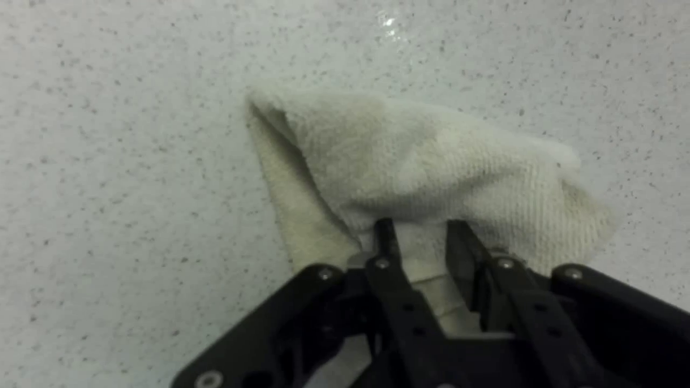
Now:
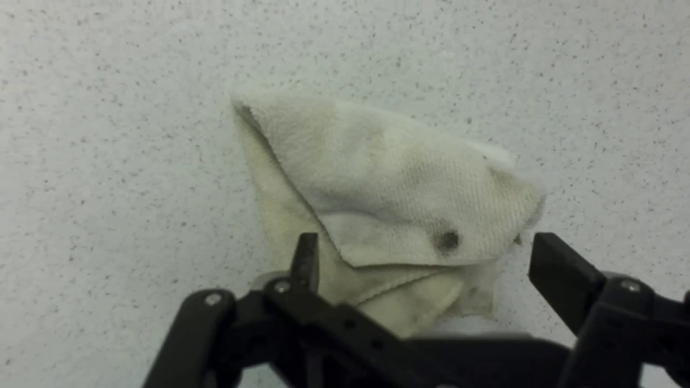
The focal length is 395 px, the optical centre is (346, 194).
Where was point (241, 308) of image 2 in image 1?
on the gripper
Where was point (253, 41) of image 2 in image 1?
[267, 24]
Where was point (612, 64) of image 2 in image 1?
[669, 42]
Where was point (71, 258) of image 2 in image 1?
[33, 318]
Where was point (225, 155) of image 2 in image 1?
[236, 169]
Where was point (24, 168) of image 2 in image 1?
out of view
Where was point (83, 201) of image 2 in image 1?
[47, 242]
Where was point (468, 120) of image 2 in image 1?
[520, 112]
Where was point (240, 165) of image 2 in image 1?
[255, 180]
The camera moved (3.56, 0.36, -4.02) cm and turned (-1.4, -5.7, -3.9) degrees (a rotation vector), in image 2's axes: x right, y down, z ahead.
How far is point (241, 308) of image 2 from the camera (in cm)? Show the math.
In image 1: it moves with the camera, so can't triangulate
Depth ≈ 11.3 cm
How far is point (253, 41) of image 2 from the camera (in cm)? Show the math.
In image 1: (267, 24)
Lens distortion: small
With the camera's turn undone = (267, 24) rotated by (1.4, 5.7, 3.9) degrees = (319, 11)
Shift in x = 319 − 253 = 66 px
Pixels from centre = 319 − 346 = -27 px
Depth = (focal length × move right − pixels from centre × move ahead) ÷ shift = (395 × 3.56 − (-27) × (-4.02)) ÷ 66 = (1406.2 − 108.54) ÷ 66 = 1297.66 ÷ 66 = 19.7 cm
